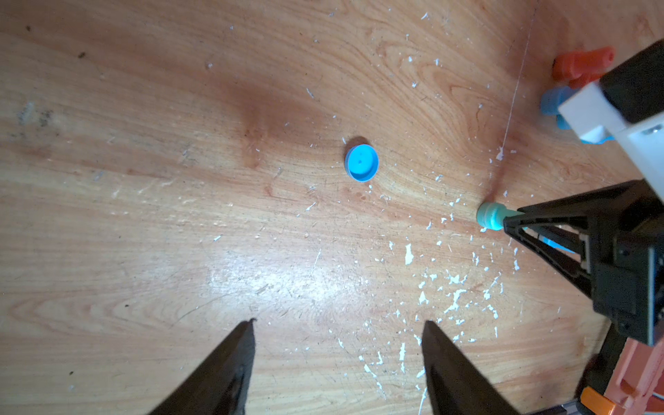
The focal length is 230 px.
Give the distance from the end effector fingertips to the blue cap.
approximately 0.120 meters

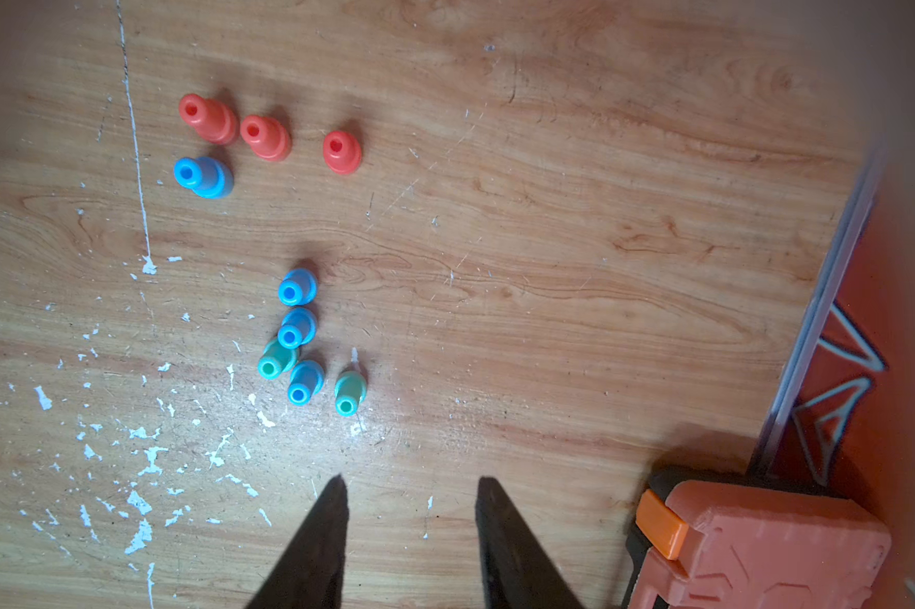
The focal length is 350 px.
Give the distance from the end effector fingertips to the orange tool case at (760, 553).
approximately 0.359 meters

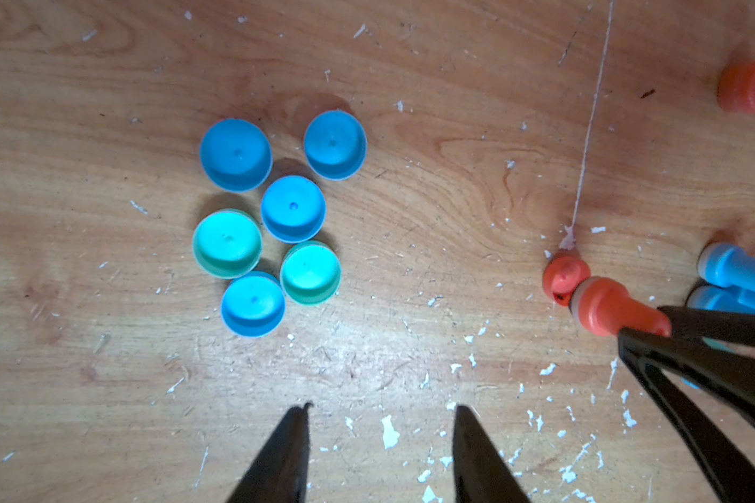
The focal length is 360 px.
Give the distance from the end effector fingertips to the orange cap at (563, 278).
approximately 0.145 meters

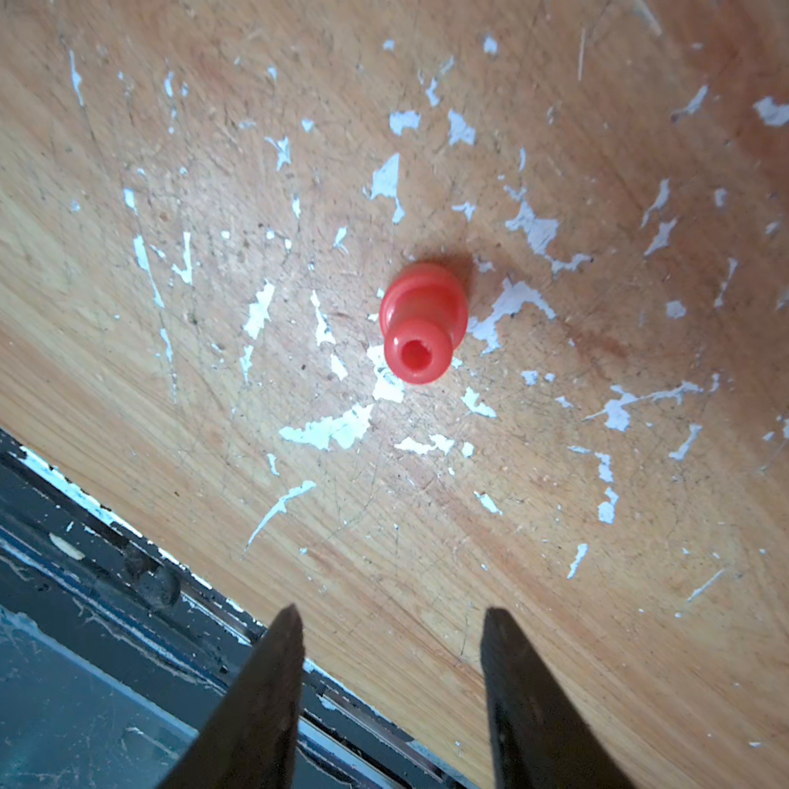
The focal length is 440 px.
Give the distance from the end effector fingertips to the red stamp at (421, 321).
approximately 0.067 meters

